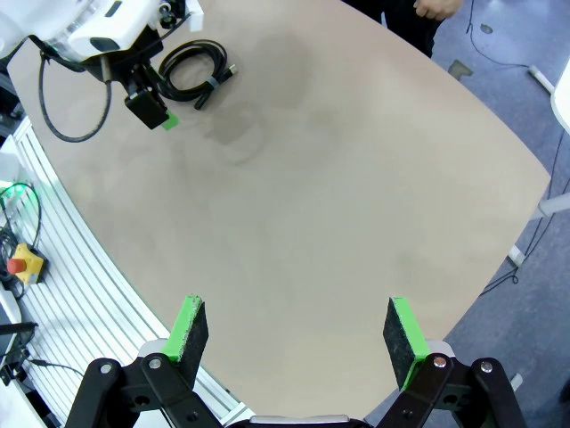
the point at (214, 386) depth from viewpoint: 0.572 m.
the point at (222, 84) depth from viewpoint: 0.491 m.
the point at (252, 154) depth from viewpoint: 0.467 m.
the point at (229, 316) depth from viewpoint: 0.439 m.
